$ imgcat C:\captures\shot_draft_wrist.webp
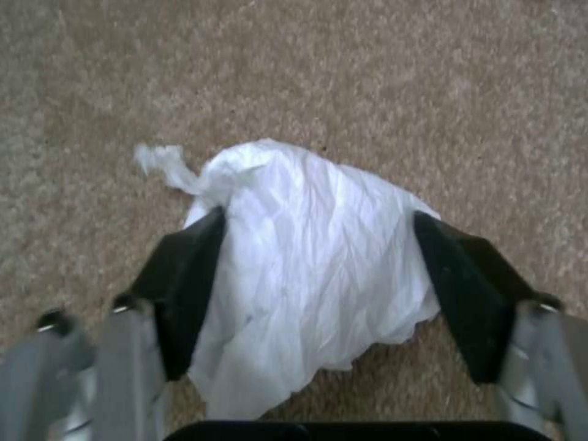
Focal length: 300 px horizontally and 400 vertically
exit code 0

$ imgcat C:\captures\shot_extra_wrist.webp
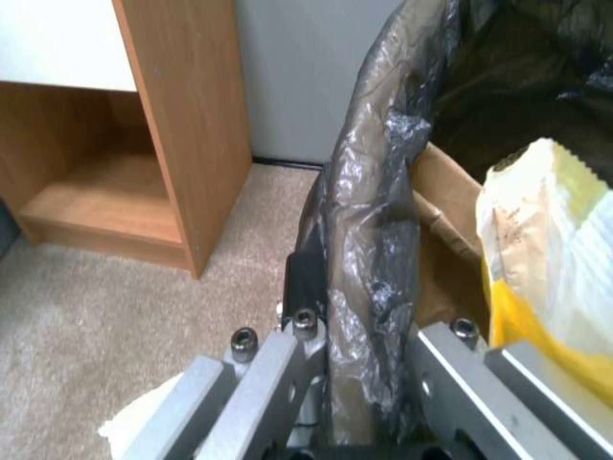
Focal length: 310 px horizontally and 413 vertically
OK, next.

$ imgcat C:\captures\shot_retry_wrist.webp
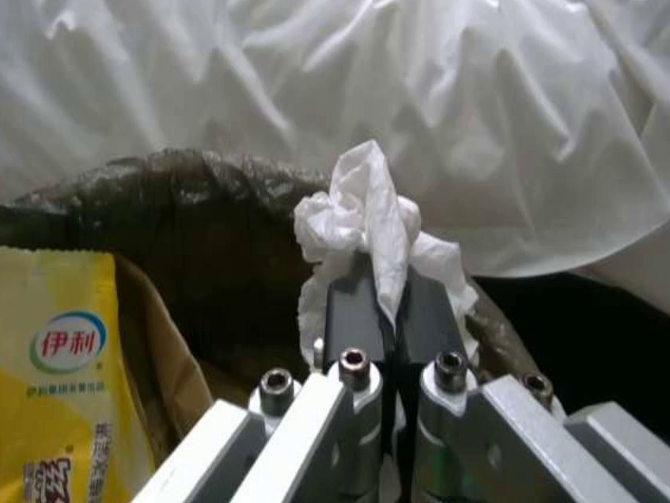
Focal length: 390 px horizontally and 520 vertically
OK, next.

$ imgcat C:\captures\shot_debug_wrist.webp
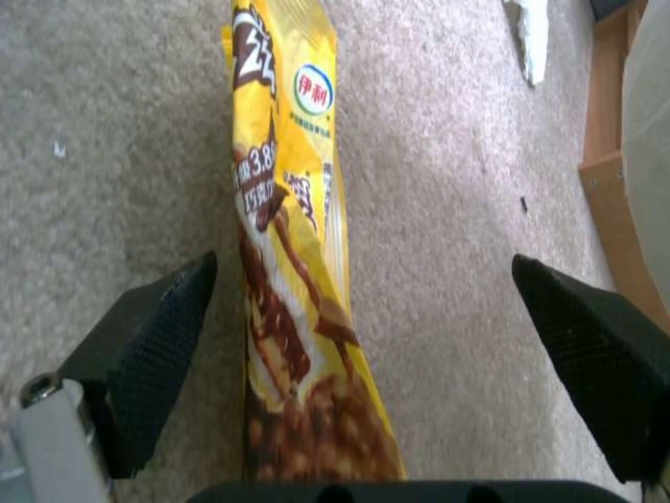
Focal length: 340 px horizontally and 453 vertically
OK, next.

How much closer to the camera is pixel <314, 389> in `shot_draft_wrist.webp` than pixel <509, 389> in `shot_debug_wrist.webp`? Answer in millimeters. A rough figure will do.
149 millimetres
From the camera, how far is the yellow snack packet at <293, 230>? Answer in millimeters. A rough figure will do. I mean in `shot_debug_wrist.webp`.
107 millimetres
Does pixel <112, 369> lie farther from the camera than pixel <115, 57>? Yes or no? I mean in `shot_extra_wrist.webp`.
yes
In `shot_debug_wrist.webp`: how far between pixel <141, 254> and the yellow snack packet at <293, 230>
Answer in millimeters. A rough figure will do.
53 millimetres
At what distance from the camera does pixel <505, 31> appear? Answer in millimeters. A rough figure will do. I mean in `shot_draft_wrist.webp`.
181 millimetres
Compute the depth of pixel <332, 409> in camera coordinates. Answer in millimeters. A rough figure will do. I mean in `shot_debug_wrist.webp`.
116 millimetres
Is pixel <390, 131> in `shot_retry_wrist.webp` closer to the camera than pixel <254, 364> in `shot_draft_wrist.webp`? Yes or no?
no
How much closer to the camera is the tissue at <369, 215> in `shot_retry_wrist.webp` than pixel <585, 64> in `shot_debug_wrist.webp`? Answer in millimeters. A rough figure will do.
469 millimetres
